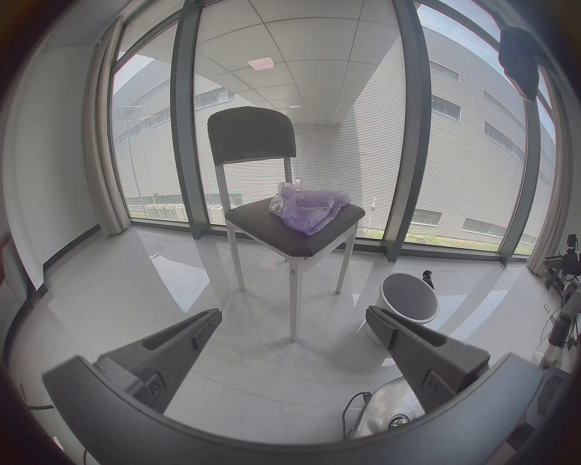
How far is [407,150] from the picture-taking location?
69.5 cm

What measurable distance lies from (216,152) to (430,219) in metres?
1.317

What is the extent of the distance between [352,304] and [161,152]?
69.28 inches

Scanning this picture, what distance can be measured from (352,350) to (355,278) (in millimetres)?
398

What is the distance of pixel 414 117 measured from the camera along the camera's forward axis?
0.572 m

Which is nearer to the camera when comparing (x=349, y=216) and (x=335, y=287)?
(x=349, y=216)

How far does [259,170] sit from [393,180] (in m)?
0.849

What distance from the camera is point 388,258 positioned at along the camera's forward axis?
918 millimetres

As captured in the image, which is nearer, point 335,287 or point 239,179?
point 335,287

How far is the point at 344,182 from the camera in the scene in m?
0.915

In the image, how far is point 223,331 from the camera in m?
0.549

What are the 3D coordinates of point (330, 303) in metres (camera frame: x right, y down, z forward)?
(0.183, 0.325, 0.676)

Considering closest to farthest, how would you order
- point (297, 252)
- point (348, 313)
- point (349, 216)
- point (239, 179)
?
point (297, 252), point (349, 216), point (348, 313), point (239, 179)

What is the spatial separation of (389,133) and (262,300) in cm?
113.0

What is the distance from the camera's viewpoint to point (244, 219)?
1.554 ft

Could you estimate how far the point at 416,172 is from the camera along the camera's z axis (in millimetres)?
657

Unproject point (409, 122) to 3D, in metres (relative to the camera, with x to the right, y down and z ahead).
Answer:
(0.659, -0.616, 0.625)

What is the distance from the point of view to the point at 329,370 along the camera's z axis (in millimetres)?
422

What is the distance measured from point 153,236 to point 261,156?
1.367 metres

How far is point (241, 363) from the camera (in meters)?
0.441

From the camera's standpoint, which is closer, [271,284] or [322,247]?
[322,247]

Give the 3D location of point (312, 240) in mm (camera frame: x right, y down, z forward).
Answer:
(48, 17, 352)

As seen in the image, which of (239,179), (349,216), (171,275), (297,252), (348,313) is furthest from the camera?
(239,179)
